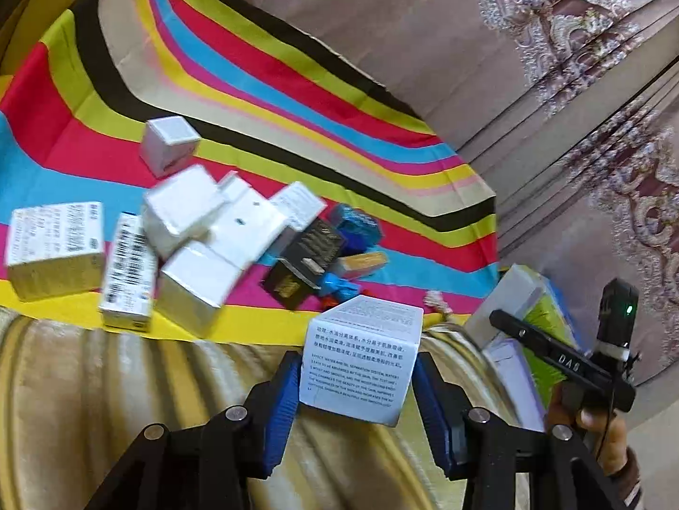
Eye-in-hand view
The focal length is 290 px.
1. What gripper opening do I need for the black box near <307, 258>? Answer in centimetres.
Approximately 3.5 centimetres.
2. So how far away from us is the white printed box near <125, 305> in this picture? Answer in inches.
Approximately 4.9 inches.
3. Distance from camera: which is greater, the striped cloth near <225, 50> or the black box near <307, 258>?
The striped cloth.
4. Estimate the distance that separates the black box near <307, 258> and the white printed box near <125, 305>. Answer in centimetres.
Approximately 14.0 centimetres.
